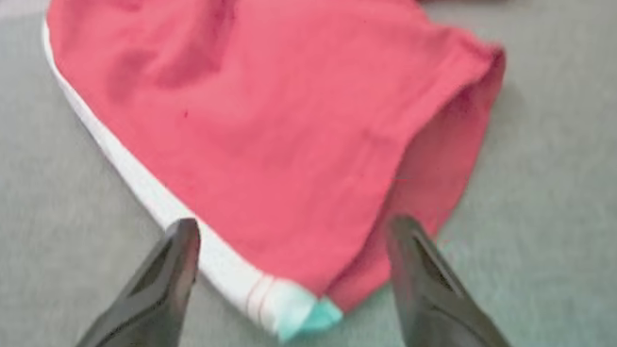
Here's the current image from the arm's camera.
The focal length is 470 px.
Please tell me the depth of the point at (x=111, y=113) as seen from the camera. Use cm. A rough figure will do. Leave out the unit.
20
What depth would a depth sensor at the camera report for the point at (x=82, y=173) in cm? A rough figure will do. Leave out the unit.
20
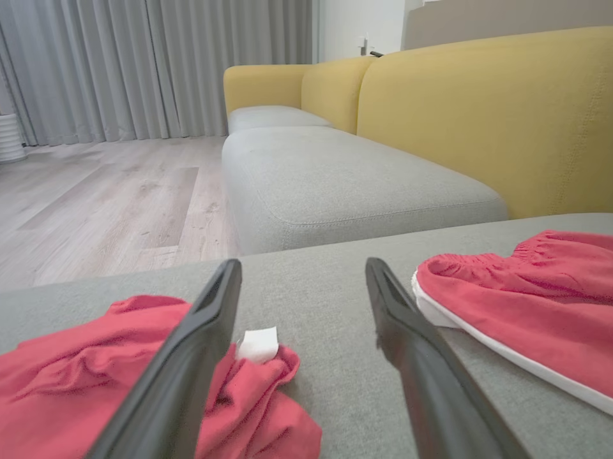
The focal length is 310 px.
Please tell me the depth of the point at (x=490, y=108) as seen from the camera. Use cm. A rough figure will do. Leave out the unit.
79
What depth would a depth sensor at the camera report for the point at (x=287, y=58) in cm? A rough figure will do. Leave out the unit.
334
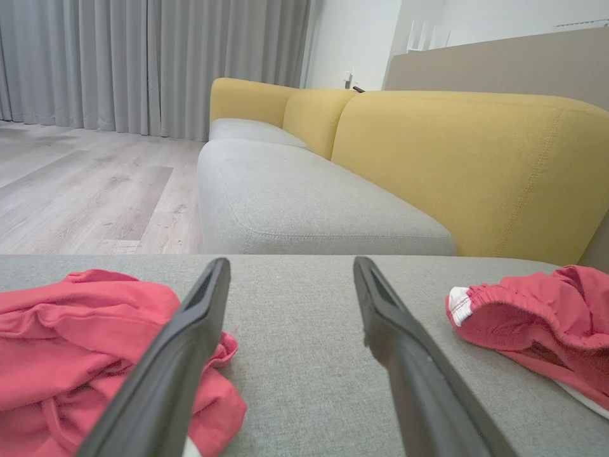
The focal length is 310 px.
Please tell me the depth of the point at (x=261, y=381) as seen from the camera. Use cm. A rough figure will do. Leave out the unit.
21
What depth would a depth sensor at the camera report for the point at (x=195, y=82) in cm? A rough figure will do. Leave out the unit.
323
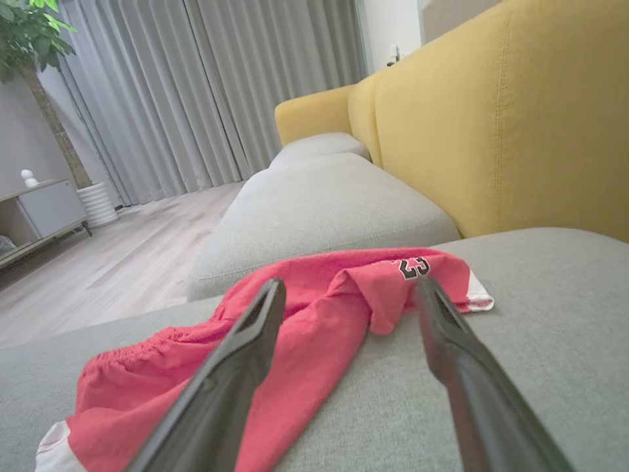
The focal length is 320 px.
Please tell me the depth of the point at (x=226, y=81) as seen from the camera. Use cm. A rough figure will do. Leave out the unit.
344
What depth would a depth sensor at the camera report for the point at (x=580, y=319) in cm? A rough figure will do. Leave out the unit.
24
